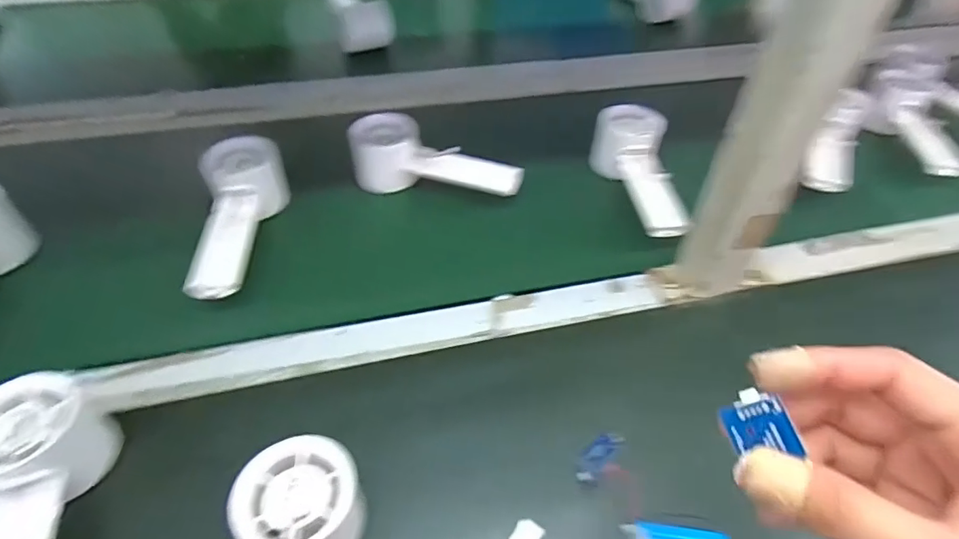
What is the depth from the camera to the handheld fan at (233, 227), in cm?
44.8
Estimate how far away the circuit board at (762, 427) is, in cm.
19.2
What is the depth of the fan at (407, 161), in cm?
50.7
